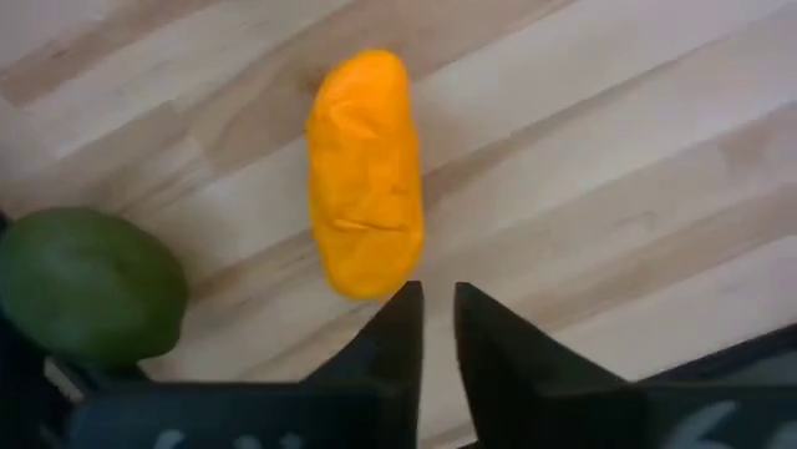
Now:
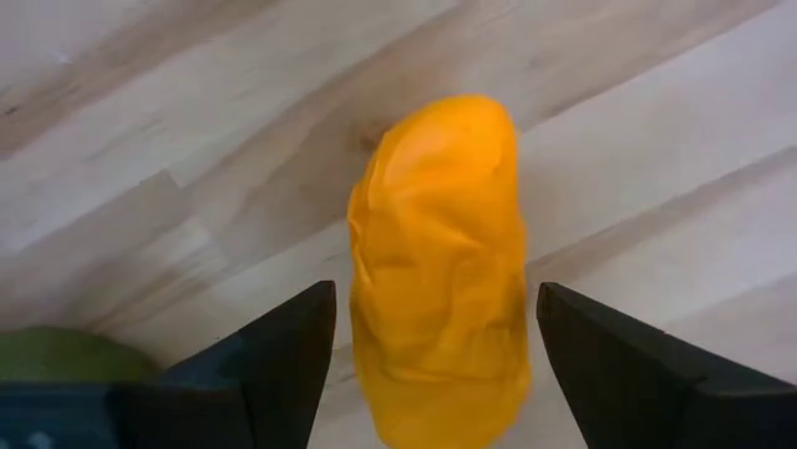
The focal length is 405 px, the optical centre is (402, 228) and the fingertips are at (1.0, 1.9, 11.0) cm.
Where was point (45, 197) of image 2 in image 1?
[83, 117]
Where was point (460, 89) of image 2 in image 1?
[374, 47]
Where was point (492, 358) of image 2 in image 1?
[394, 214]
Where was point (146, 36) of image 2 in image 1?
[158, 4]
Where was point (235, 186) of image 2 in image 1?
[221, 113]
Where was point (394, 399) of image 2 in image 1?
[334, 243]
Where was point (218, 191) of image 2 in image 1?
[207, 117]
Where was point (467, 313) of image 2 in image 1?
[376, 181]
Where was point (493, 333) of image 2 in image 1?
[394, 197]
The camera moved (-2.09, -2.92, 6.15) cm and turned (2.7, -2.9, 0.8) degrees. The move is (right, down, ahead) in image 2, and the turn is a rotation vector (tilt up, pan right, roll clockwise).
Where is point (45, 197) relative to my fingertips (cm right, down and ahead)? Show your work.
In image 1: (83, 117)
Lens distortion: small
Without the rotation = (83, 117) rotated by (-2.7, 2.9, -0.8) degrees = (117, 145)
Disparity in x = 117 - 45 = 72 px
Pixels from centre = 117 - 402 = -285 px
Depth = (focal length · move right - pixels from centre · move ahead) / disparity = (405 · (-2.09) - (-285) · 6.15) / 72 = (-846.45 - (-1752.75)) / 72 = 906.3 / 72 = 12.6 cm
Right of the camera ≈ -11.3 cm
Down from the camera ≈ -1.0 cm
From the fingertips = (right, down, depth) - fingertips = (-11.3, -1.0, 12.6) - (1.0, 1.9, 11.0) = (-12.3, -2.9, 1.6) cm
Is that point where the fingertips would close? no
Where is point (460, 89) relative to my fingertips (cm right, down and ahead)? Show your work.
In image 1: (374, 47)
Lens distortion: small
Without the rotation = (374, 47) rotated by (-2.7, 2.9, -0.8) degrees = (393, 70)
Disparity in x = 393 - 460 = -67 px
Pixels from centre = 393 - 402 = -9 px
Depth = (focal length · move right - pixels from centre · move ahead) / disparity = (405 · (-2.09) - (-9) · 6.15) / (-67) = (-846.45 - (-55.35)) / (-67) = -791.1 / (-67) = 11.8 cm
Right of the camera = (x - centre x) · depth / focal length = (460 - 402) · 11.8 / 405 = 1.7 cm
Down from the camera = (y - centre y) · depth / focal length = (89 - 228) · 11.8 / 405 = -4.0 cm
From the fingertips = (right, down, depth) - fingertips = (1.7, -4.0, 11.8) - (1.0, 1.9, 11.0) = (0.7, -5.9, 0.8) cm
Is that point where the fingertips would close? no
